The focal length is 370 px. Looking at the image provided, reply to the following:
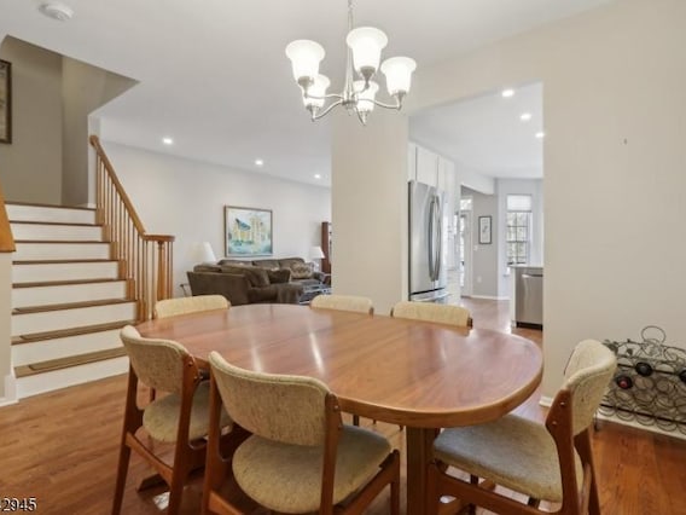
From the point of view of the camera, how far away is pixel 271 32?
2.74 m

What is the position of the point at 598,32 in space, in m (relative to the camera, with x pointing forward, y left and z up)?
(2.33, -1.63, 1.44)

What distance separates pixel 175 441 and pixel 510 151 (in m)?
5.75

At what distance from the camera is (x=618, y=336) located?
229 cm

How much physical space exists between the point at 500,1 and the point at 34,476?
368 cm

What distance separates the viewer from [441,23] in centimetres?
255

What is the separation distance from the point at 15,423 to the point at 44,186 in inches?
165

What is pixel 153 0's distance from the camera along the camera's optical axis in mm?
2445

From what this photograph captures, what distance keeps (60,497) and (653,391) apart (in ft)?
10.3

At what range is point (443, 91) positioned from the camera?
307 centimetres

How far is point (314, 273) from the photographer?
798 centimetres

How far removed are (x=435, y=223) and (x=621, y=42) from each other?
2.24 metres

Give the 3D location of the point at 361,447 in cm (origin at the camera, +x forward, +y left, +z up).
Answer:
(123, -6, -63)

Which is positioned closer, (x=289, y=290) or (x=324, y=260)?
(x=289, y=290)

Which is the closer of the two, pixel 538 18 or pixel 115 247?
pixel 538 18

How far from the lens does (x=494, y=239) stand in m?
7.95

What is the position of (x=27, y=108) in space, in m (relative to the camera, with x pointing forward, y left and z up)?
(5.30, 4.31, 2.04)

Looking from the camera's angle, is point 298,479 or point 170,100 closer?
point 298,479

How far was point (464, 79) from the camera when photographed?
9.70 ft

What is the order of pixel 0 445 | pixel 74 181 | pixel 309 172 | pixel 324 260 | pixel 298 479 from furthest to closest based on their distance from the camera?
pixel 324 260, pixel 309 172, pixel 74 181, pixel 0 445, pixel 298 479

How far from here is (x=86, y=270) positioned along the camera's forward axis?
3.96 m

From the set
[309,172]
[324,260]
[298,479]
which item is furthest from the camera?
[324,260]

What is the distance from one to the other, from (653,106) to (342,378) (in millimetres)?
2441
